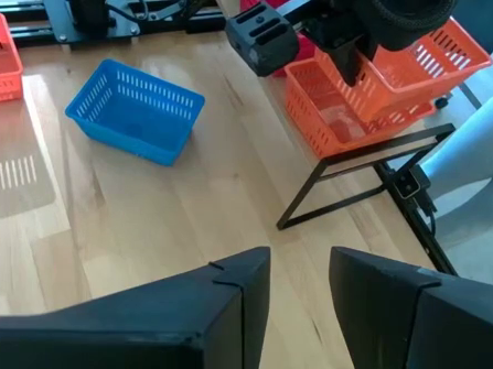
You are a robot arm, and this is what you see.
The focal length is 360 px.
What side-to-side motion aligns the claw with the orange basket located at (414, 69)? No need to be exact. Write numbers in words.
Answer:
right sixteen centimetres
What's the approach-axis offset to the orange basket located at (414, 69) from the fingertips? No need to be exact. Write numbers in words.
Answer:
thirty-five centimetres
I'm the arm. In my wrist camera, how far is the orange basket located at (414, 69) above or below where I'm pointing? No need to be exact. Write numbers in words.
Answer:
up six centimetres
